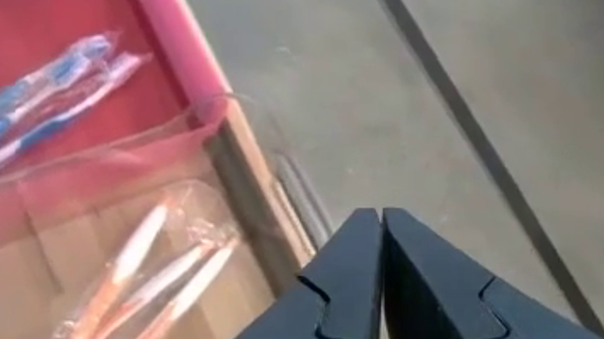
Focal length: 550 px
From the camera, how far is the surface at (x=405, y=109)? 1.64 metres
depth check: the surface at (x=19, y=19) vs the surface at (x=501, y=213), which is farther The surface at (x=501, y=213)
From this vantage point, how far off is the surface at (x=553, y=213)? 1.68 metres
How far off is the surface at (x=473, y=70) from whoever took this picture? 1.81 metres
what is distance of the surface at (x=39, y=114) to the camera 0.38 metres
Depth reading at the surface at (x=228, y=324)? 0.39 metres
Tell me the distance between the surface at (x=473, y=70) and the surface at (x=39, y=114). 1.64 metres
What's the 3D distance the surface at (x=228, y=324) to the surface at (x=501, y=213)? 1.38 metres
